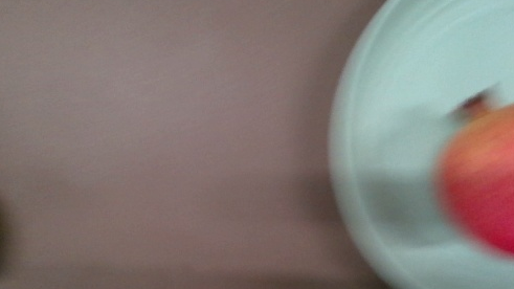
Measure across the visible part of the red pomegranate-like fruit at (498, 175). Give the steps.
Physical size ~ 5.4 cm
Edges: (498, 108), (498, 248)
Size in the image = 248 - 108 = 140 px
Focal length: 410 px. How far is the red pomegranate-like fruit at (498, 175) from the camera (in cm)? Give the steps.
Distance from the camera = focal length * physical size / size in the image = 410 * 5.4 / 140 = 15.8 cm
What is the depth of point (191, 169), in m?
0.272
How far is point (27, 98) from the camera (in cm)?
28.3
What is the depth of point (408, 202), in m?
0.250
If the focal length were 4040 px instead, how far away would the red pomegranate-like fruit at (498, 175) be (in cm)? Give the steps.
Distance from the camera = focal length * physical size / size in the image = 4040 * 5.4 / 140 = 155.8 cm
